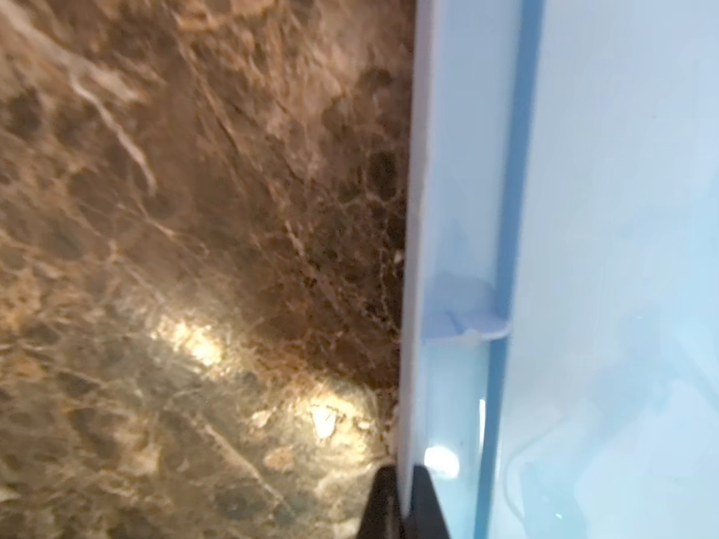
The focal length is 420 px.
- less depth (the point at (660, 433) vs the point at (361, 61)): the point at (361, 61)
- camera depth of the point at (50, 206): 9.9 centimetres
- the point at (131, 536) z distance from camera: 12.4 centimetres
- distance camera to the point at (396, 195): 10.4 centimetres
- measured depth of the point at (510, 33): 9.0 centimetres
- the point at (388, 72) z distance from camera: 9.6 centimetres
